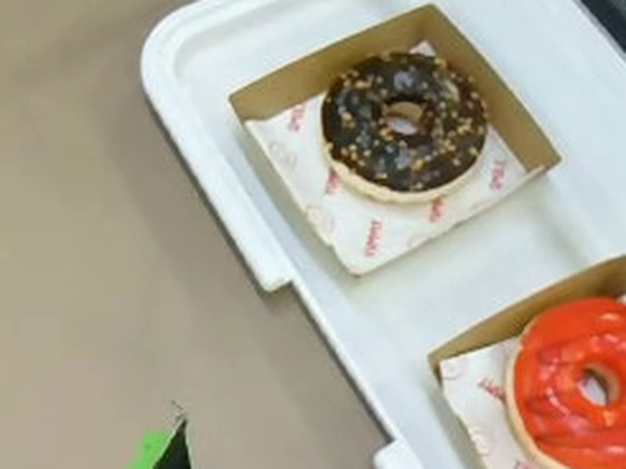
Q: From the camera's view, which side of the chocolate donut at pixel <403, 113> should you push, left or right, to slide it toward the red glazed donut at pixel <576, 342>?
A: Left
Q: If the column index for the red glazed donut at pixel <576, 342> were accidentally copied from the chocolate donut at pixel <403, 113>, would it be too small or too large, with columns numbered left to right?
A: Too small
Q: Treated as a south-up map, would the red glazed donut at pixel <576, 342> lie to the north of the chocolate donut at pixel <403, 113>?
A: Yes
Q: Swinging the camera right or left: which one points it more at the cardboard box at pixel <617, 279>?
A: Right
